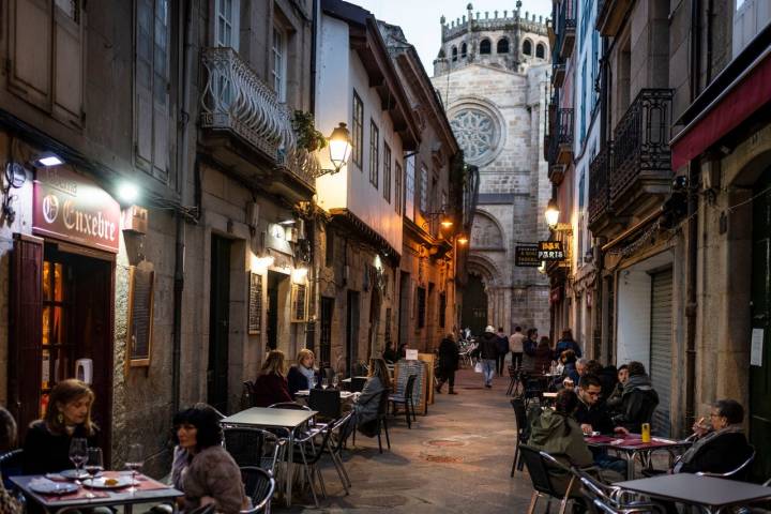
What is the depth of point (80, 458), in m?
4.79
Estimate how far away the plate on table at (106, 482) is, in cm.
475.4
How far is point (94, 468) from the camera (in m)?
4.88
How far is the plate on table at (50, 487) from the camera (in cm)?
457.0
